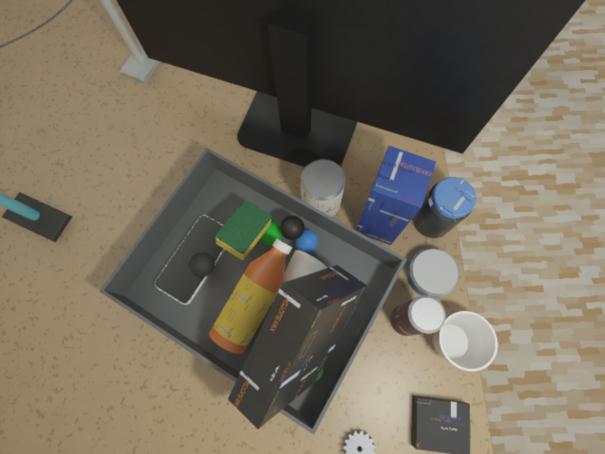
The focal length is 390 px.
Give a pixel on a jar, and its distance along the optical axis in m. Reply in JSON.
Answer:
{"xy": [444, 207], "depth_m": 0.600}

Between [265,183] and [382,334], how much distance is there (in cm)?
33.1

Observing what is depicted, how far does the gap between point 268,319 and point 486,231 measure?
1306mm

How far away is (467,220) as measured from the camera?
1530 millimetres

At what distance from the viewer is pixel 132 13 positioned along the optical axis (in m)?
0.639

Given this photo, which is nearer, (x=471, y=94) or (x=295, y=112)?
(x=471, y=94)

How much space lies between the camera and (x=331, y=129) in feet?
2.543

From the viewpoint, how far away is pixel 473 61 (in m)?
0.490

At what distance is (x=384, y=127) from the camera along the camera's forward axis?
2.245 feet

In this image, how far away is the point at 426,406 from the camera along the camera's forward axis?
603mm

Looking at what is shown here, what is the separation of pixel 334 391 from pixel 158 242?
398 mm

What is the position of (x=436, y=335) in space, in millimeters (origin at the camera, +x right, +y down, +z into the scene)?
(217, 176, 626)

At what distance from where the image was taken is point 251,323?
1.968 ft

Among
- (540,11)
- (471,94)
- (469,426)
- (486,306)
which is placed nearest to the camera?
(540,11)

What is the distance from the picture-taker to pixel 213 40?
24.78 inches

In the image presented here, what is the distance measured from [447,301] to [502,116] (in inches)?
51.56

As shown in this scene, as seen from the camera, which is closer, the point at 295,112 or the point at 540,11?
the point at 540,11

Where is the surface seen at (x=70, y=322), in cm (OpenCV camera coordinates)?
(-40.9, 16.7, 67.9)

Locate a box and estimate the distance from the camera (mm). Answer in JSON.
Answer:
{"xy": [395, 195], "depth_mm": 524}

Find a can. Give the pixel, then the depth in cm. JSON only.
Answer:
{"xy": [418, 316], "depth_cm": 54.3}
